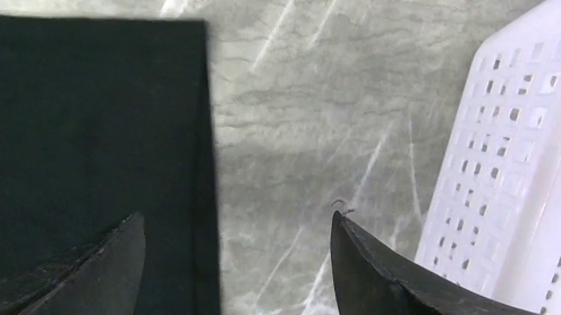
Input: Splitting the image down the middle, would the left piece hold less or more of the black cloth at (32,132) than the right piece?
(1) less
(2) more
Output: 2
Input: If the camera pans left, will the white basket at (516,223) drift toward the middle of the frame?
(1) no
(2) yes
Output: 1
